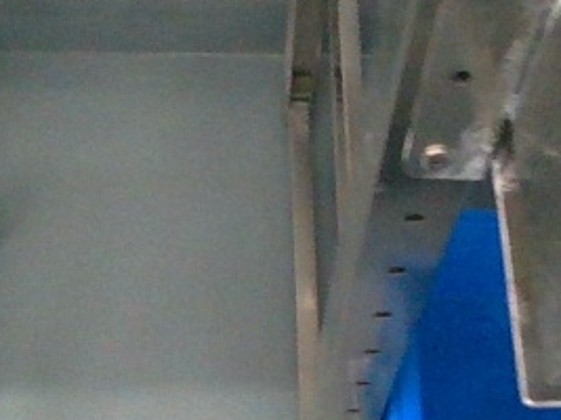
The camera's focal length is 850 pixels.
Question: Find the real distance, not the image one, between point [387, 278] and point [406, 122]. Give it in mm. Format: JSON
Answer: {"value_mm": 123}

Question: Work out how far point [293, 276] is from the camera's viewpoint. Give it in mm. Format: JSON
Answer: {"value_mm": 1117}

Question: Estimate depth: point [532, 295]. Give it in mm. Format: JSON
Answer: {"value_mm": 317}

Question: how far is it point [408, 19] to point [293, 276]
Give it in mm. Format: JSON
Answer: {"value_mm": 808}

